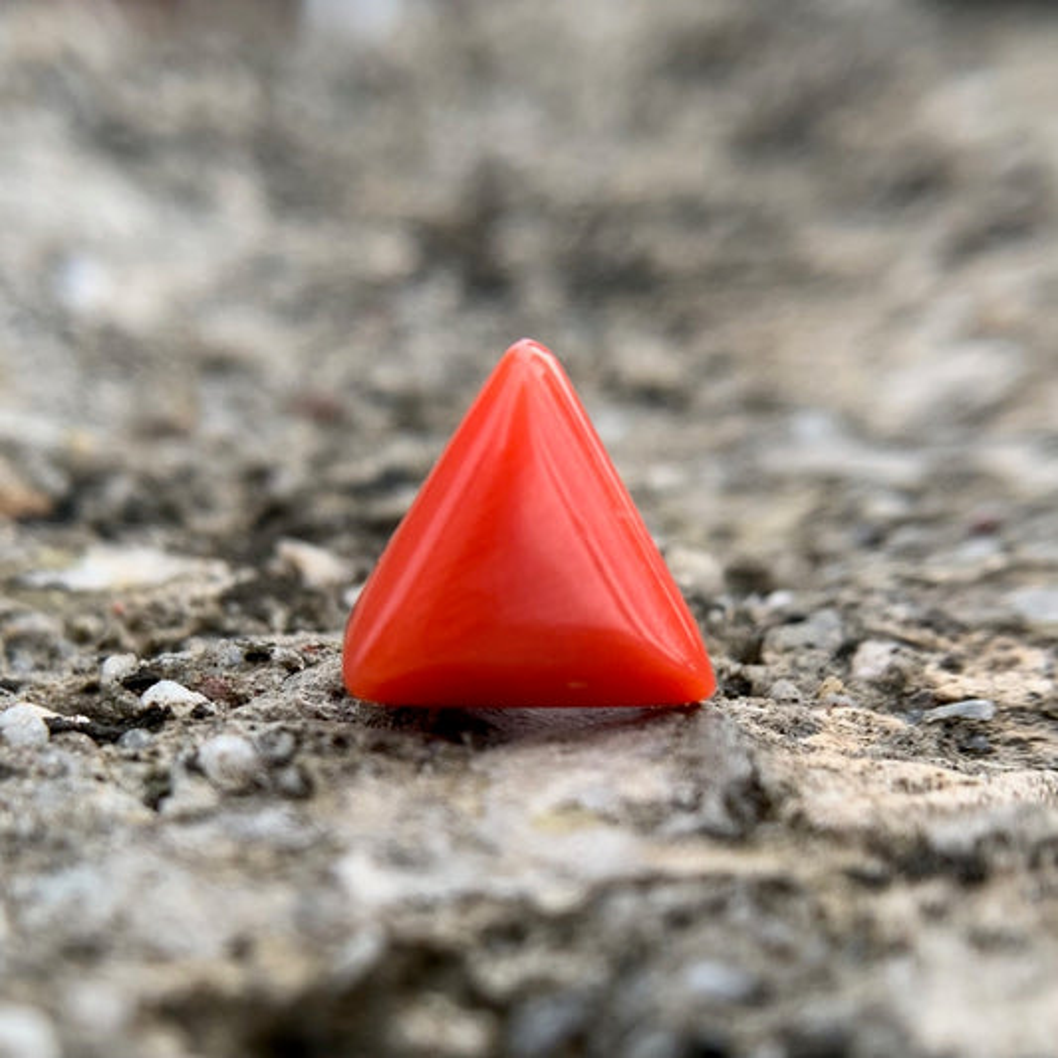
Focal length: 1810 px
distance from the small white pebble near (312, 564) to the gray pebble near (961, 711) = 2.5 cm
the gray pebble near (961, 711) camera distance = 5.7 cm
depth to the small white pebble near (312, 564) = 6.9 cm
distance from camera to the polished red stone = 5.1 cm
the spot at (18, 656) range from camera = 6.0 cm
